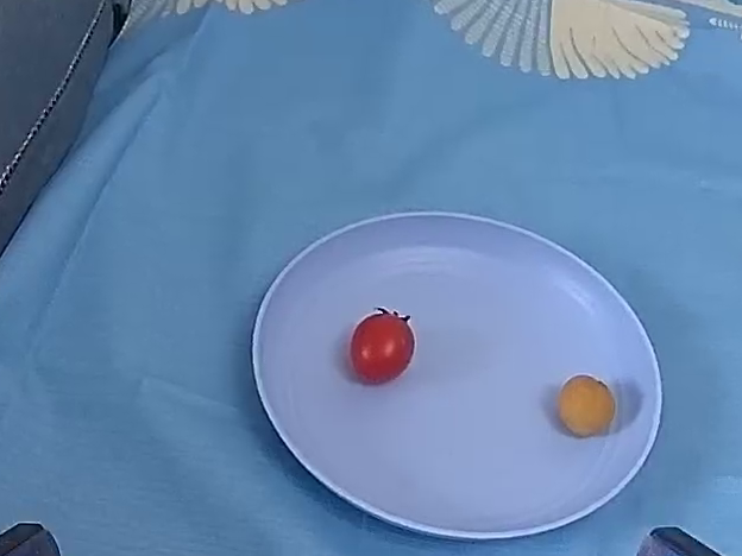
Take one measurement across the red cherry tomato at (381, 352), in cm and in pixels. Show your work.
Actual size: about 3.5 cm
Endpoints: (381, 309), (381, 383)
Size in pixels = 383 - 309 = 74 px
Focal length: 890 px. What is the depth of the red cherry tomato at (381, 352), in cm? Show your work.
Depth = focal length * actual size / size in pixels = 890 * 3.5 / 74 = 42.1 cm
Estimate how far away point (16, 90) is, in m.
0.457
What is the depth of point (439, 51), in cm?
61.0
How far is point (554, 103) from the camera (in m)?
0.591
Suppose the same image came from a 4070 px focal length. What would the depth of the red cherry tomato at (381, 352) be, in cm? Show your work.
Depth = focal length * actual size / size in pixels = 4070 * 3.5 / 74 = 192.5 cm
